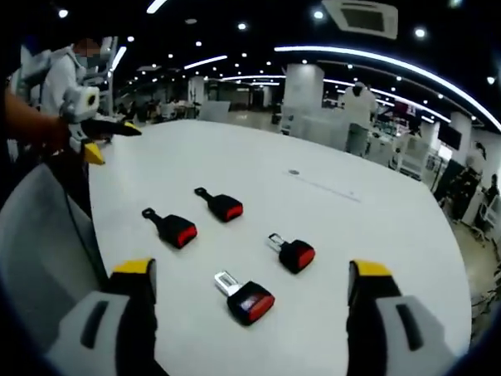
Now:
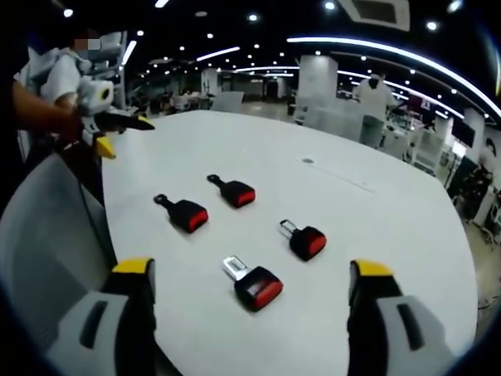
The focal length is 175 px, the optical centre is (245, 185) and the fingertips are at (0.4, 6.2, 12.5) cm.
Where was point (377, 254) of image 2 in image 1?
[371, 257]
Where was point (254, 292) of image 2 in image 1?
[247, 307]
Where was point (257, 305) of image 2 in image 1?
[250, 318]
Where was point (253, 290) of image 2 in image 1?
[246, 305]
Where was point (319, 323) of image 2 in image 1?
[312, 333]
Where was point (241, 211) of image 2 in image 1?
[229, 225]
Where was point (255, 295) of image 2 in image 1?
[248, 309]
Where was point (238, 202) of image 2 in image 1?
[226, 216]
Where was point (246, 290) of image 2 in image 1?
[239, 305]
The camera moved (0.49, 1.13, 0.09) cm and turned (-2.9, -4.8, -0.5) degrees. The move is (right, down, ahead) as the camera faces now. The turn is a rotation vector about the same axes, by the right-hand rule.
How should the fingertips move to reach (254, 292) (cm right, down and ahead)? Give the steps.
Match in image 1: (247, 307)
Lens distortion: too large to triangulate
Depth ≈ 17.7 cm
Right of the camera ≈ 1.1 cm
Down from the camera ≈ 12.5 cm
From the fingertips = (right, down, depth) − fingertips = (1.1, 12.5, 17.7) − (0.4, 6.2, 12.5) = (0.7, 6.3, 5.2) cm
Between the fingers? no
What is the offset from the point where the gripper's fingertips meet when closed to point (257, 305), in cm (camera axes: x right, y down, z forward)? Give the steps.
Match in image 1: (250, 318)
Lens distortion: too large to triangulate
Depth ≈ 16.9 cm
Right of the camera ≈ 1.4 cm
Down from the camera ≈ 13.9 cm
From the fingertips = (right, down, depth) − fingertips = (1.4, 13.9, 16.9) − (0.4, 6.2, 12.5) = (1.0, 7.7, 4.4) cm
Between the fingers? no
